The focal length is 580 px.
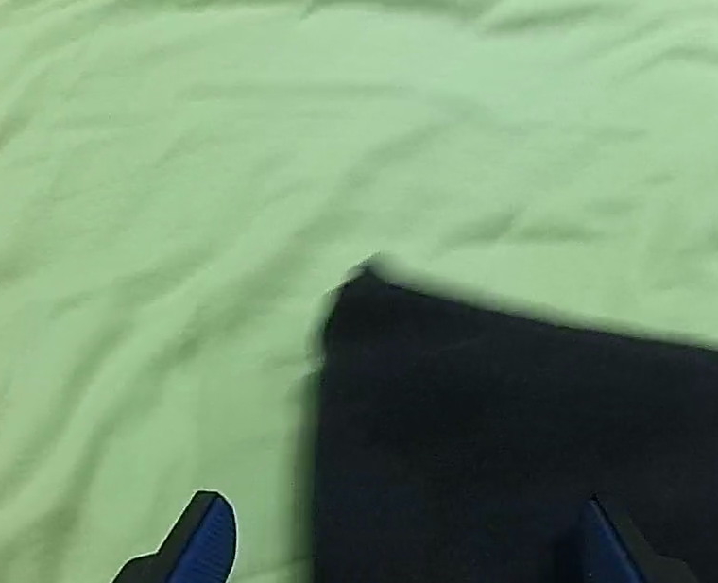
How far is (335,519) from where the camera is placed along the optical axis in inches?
5.93

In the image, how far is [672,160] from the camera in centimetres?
28.4

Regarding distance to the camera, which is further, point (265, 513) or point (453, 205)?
point (453, 205)

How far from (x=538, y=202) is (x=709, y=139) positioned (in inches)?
6.02

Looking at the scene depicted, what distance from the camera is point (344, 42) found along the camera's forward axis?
0.991ft

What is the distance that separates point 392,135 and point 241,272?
0.336ft

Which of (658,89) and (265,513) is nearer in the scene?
(265,513)

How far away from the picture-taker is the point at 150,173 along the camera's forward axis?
0.23 m

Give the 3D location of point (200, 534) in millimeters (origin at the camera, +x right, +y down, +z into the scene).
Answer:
(-31, 46, 102)

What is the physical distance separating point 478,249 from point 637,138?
141mm

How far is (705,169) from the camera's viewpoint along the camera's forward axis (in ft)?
0.93

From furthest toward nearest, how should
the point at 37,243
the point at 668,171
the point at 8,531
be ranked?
the point at 668,171 → the point at 37,243 → the point at 8,531

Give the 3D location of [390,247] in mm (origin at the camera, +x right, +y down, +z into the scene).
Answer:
(12, -17, 225)

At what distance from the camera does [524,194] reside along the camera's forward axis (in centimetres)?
25.2

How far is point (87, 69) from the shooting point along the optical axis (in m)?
0.27

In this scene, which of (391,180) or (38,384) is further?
(391,180)

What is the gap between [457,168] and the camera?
0.26m

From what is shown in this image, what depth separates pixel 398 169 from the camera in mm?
250

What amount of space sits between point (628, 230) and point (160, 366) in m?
0.21

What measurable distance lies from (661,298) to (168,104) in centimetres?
24.0

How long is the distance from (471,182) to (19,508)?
0.22 metres

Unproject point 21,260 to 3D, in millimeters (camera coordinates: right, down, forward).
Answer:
(-133, -15, 200)

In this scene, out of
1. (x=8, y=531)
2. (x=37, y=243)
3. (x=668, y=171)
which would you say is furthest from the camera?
(x=668, y=171)
